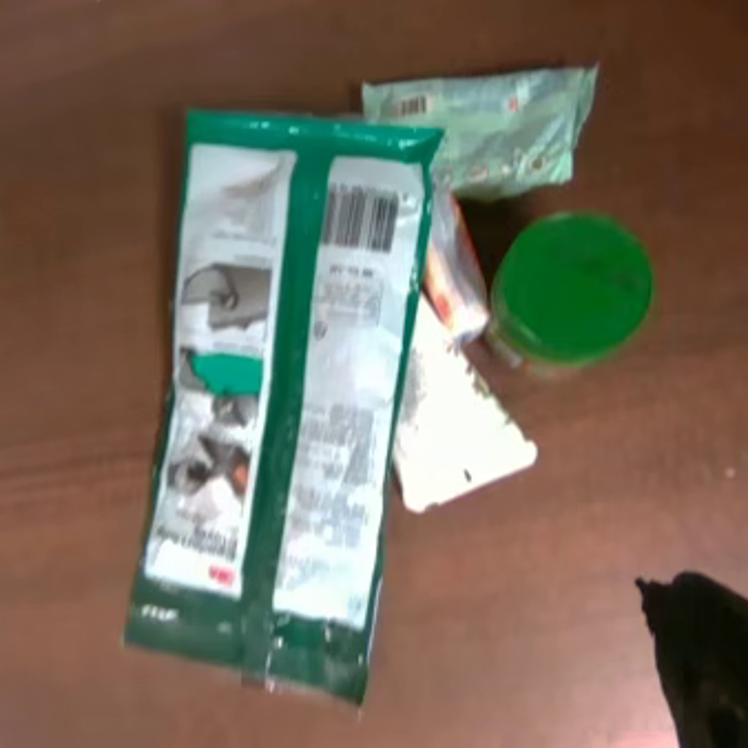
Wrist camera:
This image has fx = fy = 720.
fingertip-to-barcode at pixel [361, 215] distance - 285 mm
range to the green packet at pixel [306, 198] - 369 mm
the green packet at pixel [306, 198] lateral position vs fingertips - right by 7 mm
